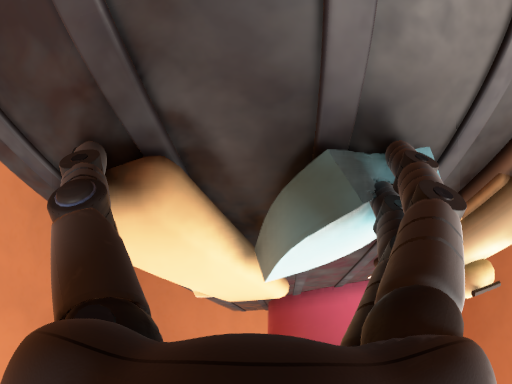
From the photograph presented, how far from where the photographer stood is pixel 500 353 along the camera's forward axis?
1013 mm

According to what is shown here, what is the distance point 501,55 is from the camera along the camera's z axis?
0.08 metres

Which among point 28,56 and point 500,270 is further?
point 500,270

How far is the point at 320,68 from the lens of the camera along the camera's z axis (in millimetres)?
105

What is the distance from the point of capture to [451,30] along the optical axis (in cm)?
8.1

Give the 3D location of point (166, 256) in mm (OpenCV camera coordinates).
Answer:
(-75, 54, 205)

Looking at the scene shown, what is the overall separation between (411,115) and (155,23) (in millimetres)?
143

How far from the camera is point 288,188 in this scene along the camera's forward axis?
0.16 m

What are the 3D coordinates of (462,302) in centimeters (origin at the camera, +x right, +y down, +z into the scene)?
(4.9, 2.6, 4.4)

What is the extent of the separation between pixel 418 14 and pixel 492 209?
197 mm

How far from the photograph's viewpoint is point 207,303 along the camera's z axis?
202.0 cm

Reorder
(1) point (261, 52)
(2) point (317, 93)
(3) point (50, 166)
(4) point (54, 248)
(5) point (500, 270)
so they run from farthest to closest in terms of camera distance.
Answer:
(5) point (500, 270)
(3) point (50, 166)
(2) point (317, 93)
(1) point (261, 52)
(4) point (54, 248)

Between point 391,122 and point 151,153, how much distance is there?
0.14 meters

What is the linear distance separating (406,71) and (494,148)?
0.456 feet

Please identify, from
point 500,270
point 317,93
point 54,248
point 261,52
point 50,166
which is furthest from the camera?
point 500,270

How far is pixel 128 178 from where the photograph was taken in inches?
5.32

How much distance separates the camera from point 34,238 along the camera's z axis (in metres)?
1.21

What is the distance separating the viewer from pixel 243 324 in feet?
6.25

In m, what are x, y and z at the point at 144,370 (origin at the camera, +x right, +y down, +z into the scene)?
(-0.015, 0.025, 0.028)

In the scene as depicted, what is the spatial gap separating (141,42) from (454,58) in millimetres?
151

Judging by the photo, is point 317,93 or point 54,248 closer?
point 54,248

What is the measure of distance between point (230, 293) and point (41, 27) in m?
0.37

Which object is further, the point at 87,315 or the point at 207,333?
the point at 207,333
